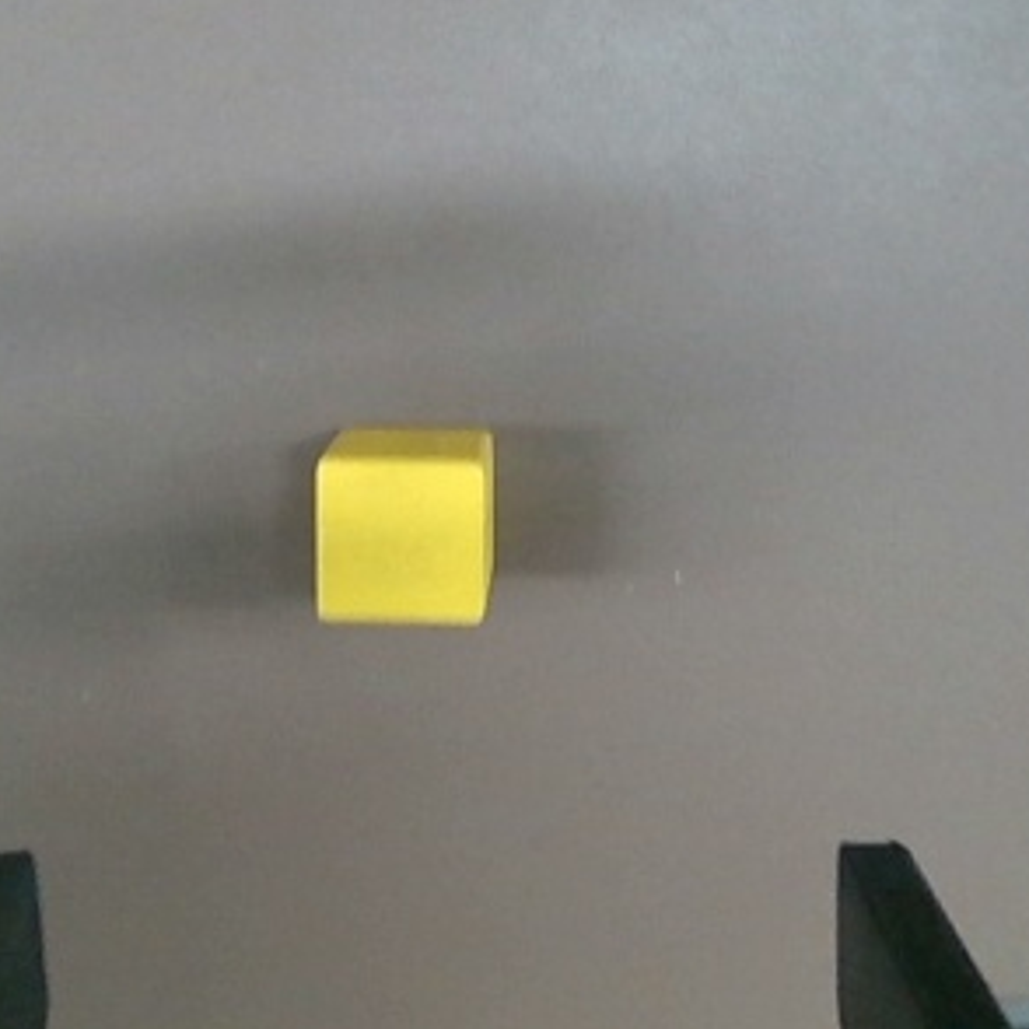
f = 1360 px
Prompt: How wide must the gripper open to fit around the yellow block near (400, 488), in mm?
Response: 52 millimetres.

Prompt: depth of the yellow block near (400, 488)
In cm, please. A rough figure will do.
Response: 40 centimetres.

